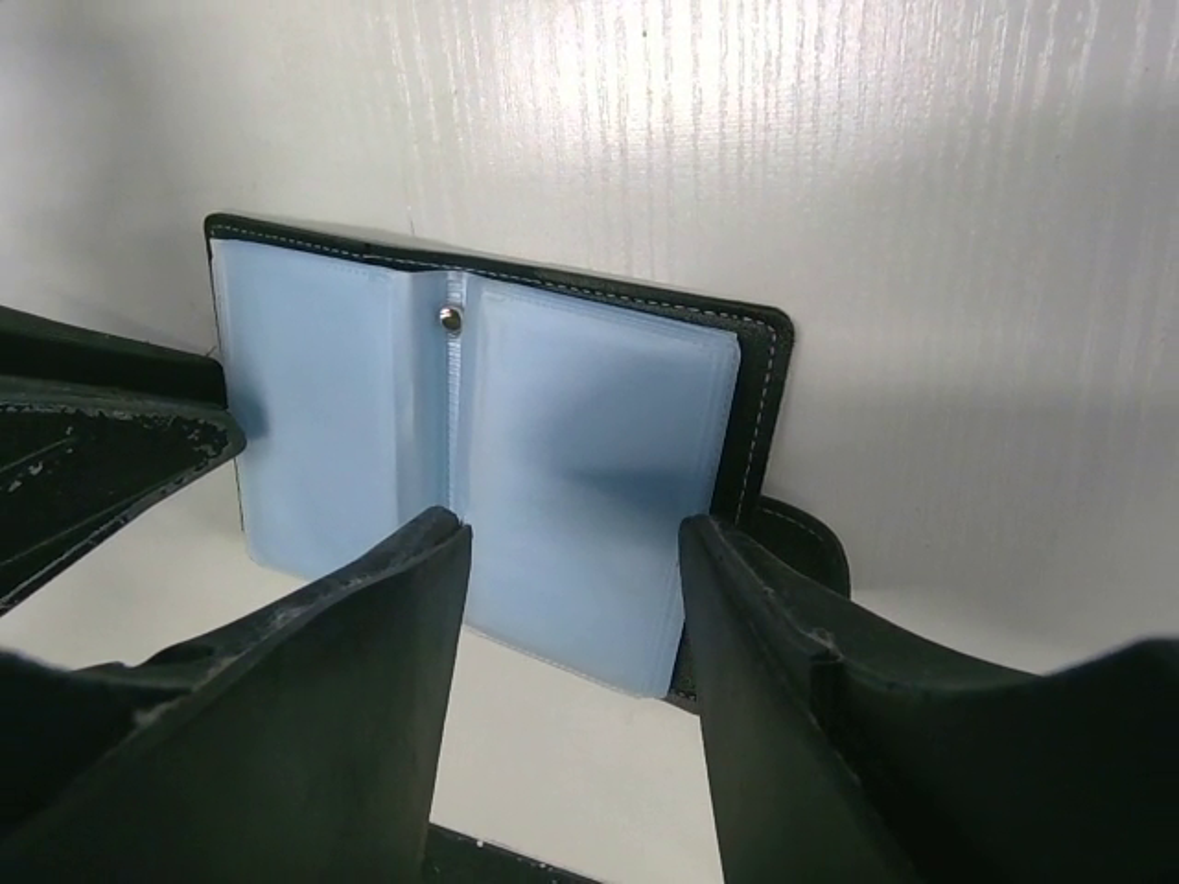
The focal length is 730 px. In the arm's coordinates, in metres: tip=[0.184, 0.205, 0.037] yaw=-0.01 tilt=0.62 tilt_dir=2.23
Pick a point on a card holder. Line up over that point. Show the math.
Card holder: at (562, 418)
Going straight down, the gripper lands at: (613, 483)
Offset right in the image ≈ -0.013 m
Offset up in the image ≈ 0.014 m
Image right, in the arm's axes = (cos(yaw), sin(yaw)) = (cos(-0.01), sin(-0.01)) = (1.000, -0.010)
Image up, in the arm's axes = (-sin(yaw), cos(yaw)) = (0.010, 1.000)
Move = offset right × image right + offset up × image up = -0.013 × (1.000, -0.010) + 0.014 × (0.010, 1.000) = (-0.013, 0.014) m
Target = tip + move = (0.184, 0.205) + (-0.013, 0.014) = (0.171, 0.219) m
Length of the move = √((-0.013)² + 0.014²) = 0.019 m
Lined up before the move (within 0.02 m)? 0.019 < 0.02, so yes
